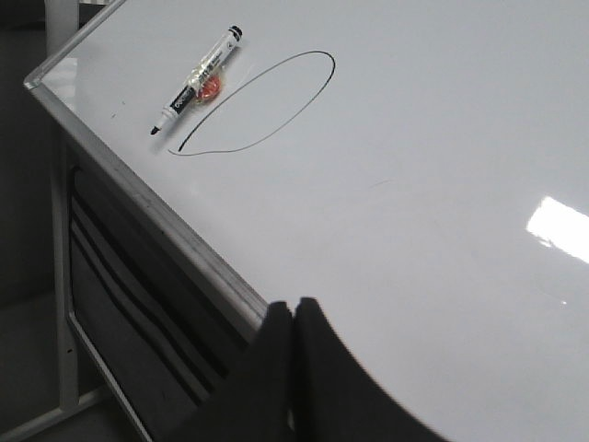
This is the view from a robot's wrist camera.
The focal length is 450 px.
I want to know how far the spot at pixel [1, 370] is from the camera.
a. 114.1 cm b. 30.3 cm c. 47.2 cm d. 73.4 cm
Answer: a. 114.1 cm
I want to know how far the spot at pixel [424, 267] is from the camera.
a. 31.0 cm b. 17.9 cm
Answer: a. 31.0 cm
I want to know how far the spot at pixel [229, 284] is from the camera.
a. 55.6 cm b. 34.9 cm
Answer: b. 34.9 cm
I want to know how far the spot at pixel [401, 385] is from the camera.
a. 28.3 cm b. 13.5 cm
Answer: a. 28.3 cm
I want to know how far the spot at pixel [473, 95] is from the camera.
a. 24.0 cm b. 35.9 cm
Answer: b. 35.9 cm
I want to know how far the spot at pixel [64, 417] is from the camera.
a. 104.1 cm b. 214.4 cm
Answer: a. 104.1 cm
